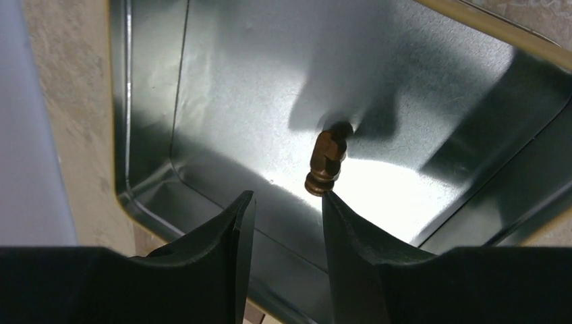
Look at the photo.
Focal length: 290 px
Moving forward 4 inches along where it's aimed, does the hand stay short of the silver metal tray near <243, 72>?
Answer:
no
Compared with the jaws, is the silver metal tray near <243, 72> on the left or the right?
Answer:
left
